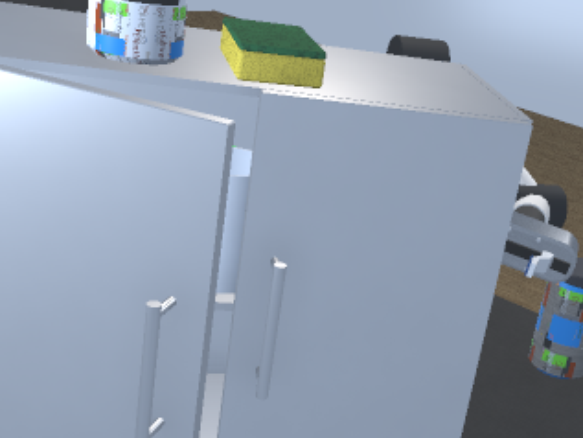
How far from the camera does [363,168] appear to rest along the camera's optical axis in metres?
0.838

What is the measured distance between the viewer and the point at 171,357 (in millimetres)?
778

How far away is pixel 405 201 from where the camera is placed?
0.854 meters

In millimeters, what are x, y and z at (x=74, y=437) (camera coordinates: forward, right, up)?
(833, -177, -179)

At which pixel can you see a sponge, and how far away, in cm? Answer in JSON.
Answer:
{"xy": [273, 54], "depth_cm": 82.9}

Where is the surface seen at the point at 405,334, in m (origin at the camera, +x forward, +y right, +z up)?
(0.902, 0.104, -0.106)

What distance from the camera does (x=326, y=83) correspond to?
2.853ft

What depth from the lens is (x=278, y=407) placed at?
3.001 feet

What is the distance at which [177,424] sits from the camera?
795mm

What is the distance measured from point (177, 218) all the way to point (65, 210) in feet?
0.300

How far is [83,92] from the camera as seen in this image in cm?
73.5

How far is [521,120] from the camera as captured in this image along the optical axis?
0.851m
